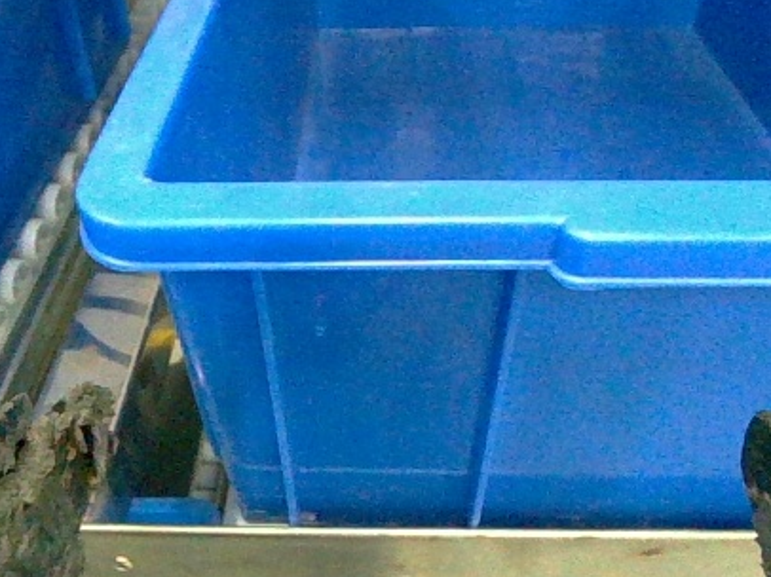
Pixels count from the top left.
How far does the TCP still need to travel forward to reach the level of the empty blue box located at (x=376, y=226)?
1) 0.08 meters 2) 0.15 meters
1)

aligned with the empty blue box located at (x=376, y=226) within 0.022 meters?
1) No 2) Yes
2)

